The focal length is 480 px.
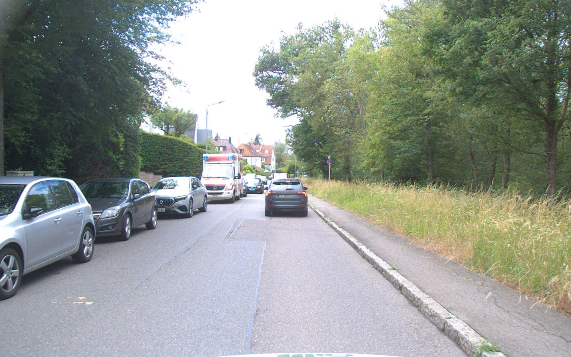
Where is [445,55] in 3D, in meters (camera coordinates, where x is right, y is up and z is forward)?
(4.04, 2.97, 12.52)

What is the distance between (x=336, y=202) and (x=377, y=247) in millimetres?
16104

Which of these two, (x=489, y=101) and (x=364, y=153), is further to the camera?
(x=364, y=153)

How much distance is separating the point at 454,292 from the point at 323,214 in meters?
12.8

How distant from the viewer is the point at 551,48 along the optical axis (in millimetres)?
10942

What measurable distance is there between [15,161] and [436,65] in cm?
1322

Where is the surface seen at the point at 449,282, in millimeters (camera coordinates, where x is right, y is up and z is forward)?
(2213, -1419, 6683)

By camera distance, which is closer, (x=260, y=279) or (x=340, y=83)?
(x=260, y=279)

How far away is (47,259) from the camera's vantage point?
22.8 feet

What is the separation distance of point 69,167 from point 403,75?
51.6 feet

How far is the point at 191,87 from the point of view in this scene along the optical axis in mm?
17079

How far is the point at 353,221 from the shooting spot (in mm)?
16079

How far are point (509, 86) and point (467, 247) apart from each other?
5.16 meters

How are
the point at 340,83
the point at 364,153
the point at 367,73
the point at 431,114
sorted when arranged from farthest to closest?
1. the point at 340,83
2. the point at 364,153
3. the point at 367,73
4. the point at 431,114

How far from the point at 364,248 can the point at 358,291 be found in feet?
10.9

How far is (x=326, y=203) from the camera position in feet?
86.5

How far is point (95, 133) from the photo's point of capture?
18934 millimetres

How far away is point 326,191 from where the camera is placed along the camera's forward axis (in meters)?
32.7

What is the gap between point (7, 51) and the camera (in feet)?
33.8

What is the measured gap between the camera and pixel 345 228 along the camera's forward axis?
1397 cm

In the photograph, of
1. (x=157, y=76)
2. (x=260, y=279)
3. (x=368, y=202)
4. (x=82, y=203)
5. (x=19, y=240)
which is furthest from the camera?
(x=368, y=202)

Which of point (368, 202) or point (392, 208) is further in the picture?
point (368, 202)

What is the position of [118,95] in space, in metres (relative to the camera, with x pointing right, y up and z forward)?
(-6.15, 2.71, 17.20)
